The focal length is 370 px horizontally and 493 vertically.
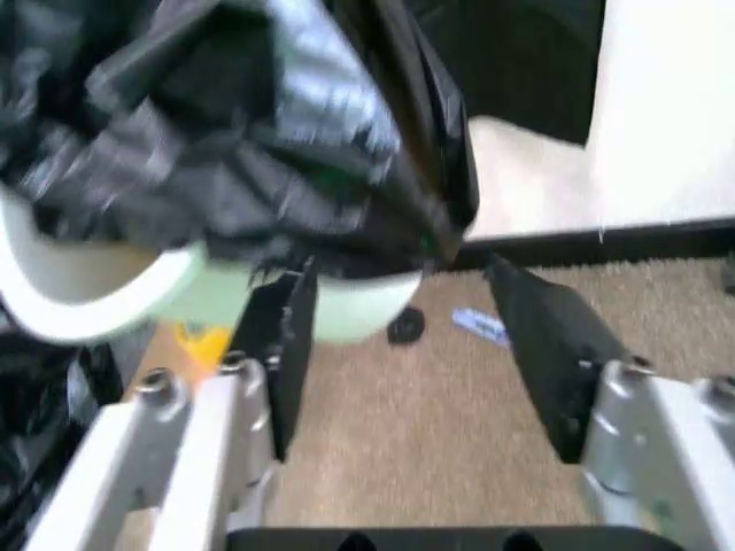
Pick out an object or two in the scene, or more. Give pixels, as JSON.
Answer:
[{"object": "bag", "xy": [230, 138]}]

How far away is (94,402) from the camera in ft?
2.182

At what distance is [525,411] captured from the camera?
48.6 cm
